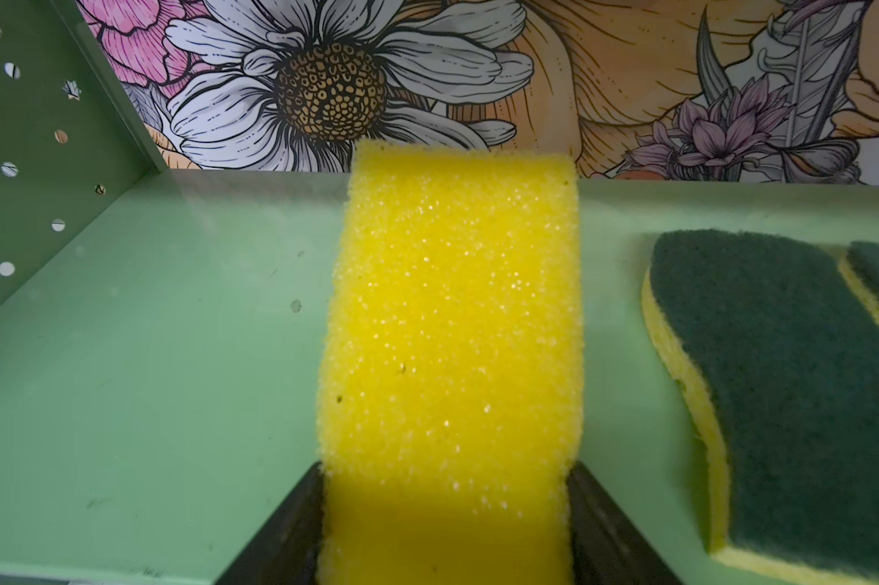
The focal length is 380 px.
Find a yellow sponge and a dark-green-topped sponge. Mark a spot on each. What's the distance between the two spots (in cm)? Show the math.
Yellow sponge: at (451, 391), depth ≈ 9.2 cm
Dark-green-topped sponge: at (854, 492), depth ≈ 9.6 cm
Difference in the image plane ≈ 10.5 cm
Depth difference = 9.6 − 9.2 = 0.4 cm
Total distance = √(difference in the image plane² + depth difference²) = √(10.5² + 0.4²) = 10.5 cm
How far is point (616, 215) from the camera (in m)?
0.21
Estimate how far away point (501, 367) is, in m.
0.09
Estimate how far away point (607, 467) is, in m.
0.12
